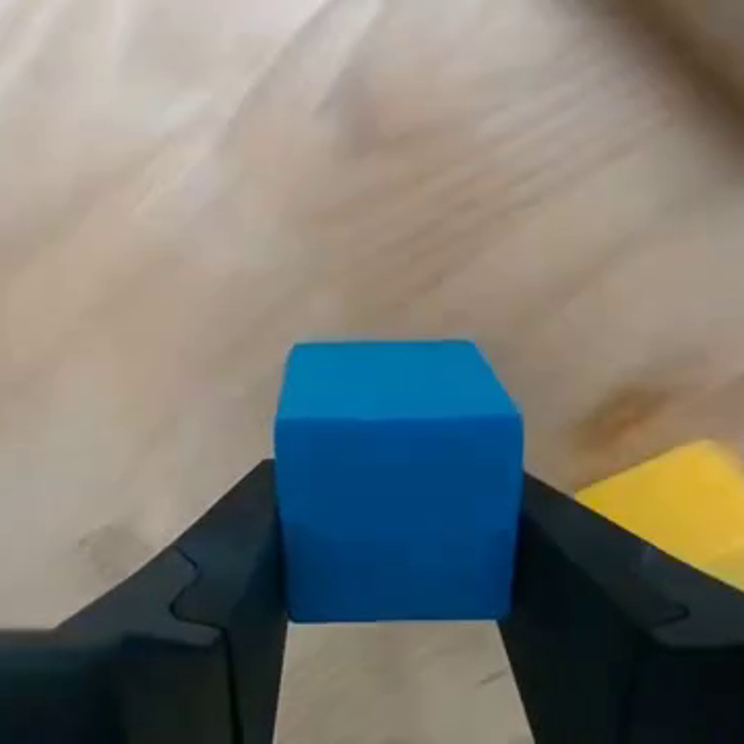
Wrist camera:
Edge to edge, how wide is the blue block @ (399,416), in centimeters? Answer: 2.9
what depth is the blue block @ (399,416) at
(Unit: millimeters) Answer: 80
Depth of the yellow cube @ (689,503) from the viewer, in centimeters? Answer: 11.0
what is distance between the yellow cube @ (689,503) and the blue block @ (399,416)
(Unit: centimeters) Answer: 6.3
